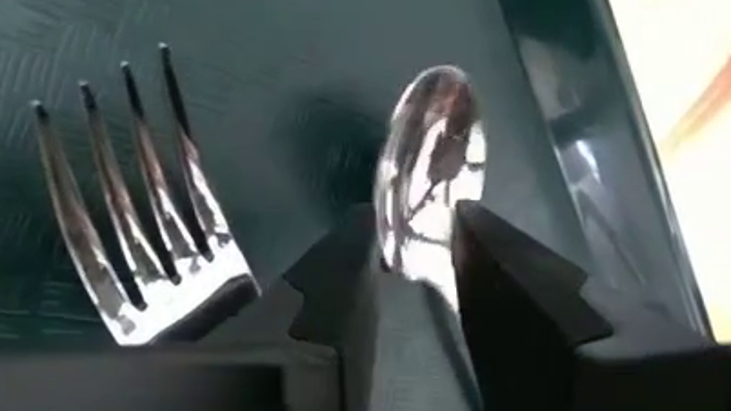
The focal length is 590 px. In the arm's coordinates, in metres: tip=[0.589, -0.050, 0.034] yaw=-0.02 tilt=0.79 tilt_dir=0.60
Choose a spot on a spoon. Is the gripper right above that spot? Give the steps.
Spoon: pixel (430, 171)
Where the gripper would land: (335, 221)
Error right in the image ~ 0.011 m
Error up in the image ~ 0.010 m
Image right, in the arm's axes = (cos(yaw), sin(yaw)) = (cos(-0.02), sin(-0.02)) = (1.000, -0.020)
Image up, in the arm's axes = (-sin(yaw), cos(yaw)) = (0.020, 1.000)
Move = error right * image right + error up * image up = 0.011 * (1.000, -0.020) + 0.010 * (0.020, 1.000) = (0.011, 0.010) m
Target = tip + move = (0.589, -0.050) + (0.011, 0.010) = (0.600, -0.040) m
Distance to move = sqrt(0.011**2 + 0.010**2) = 0.015 m
Lined up (within 0.02 m)? 0.015 < 0.02, so yes
